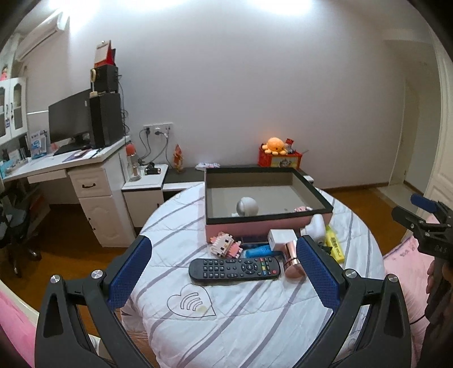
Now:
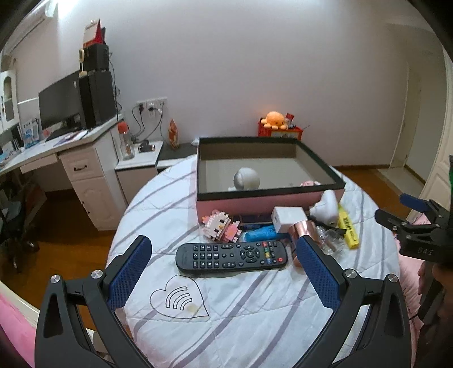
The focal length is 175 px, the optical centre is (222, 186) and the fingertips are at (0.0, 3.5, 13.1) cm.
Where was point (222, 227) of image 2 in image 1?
[226, 246]
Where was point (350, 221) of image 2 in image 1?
[337, 240]
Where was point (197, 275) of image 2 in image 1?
[206, 283]
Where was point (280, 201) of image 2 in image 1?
[275, 225]
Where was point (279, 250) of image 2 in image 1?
[273, 264]
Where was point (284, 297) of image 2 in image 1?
[277, 301]
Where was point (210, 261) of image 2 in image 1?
[217, 272]
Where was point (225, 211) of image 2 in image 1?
[229, 233]
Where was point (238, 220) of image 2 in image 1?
[239, 240]
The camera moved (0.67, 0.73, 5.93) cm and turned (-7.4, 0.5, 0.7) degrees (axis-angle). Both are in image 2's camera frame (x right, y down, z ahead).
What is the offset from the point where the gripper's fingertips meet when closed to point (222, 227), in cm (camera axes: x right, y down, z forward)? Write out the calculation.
Match in image 1: (226, 246)
Lens distortion: small
Corrected for the turn = (226, 246) rotated by (7.4, -0.5, -0.7) degrees = (225, 222)
Shift in y = 222 - 227 = -5 px, too small to triangulate
Estimated depth ≈ 24.2 cm
Right of the camera = (x - centre x) × depth / focal length = (222 - 222) × 24.2 / 175 = 0.0 cm
Down from the camera = (y - centre y) × depth / focal length = (227 - 186) × 24.2 / 175 = 5.7 cm
From the fingertips = (right, down, depth) - fingertips = (0.0, 5.7, 24.2) - (0.0, 3.5, 13.1) = (0.0, 2.2, 11.1) cm
Between the fingers? no
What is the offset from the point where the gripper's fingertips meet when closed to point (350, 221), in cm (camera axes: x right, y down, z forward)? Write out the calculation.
Match in image 1: (337, 240)
Lens distortion: too large to triangulate
Estimated depth ≈ 25.2 cm
Right of the camera ≈ 23.4 cm
Down from the camera ≈ 6.5 cm
From the fingertips = (right, down, depth) - fingertips = (23.4, 6.5, 25.2) - (0.0, 3.5, 13.1) = (23.4, 3.0, 12.1) cm
Between the fingers? no
